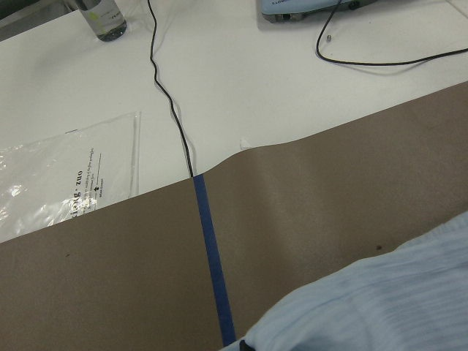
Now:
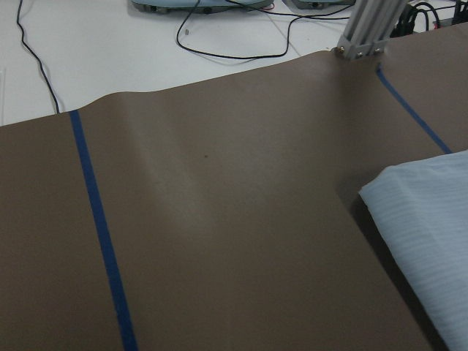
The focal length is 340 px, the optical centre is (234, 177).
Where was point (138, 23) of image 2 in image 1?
[270, 37]
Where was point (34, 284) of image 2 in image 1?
out of view
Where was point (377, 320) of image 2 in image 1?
out of view
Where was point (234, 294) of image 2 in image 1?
out of view
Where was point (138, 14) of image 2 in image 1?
[269, 27]
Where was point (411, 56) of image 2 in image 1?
out of view
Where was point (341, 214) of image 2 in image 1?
out of view
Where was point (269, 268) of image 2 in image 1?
out of view
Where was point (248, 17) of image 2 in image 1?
[411, 2]
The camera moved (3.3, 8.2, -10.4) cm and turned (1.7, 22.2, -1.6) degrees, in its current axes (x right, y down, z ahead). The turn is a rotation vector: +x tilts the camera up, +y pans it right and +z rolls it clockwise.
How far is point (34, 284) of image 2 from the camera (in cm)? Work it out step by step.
Same point in image 1: out of view, so can't triangulate
Depth by eye: about 28.4 cm
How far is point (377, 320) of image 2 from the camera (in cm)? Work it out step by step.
Same point in image 1: out of view, so can't triangulate
Depth by eye: about 30.2 cm
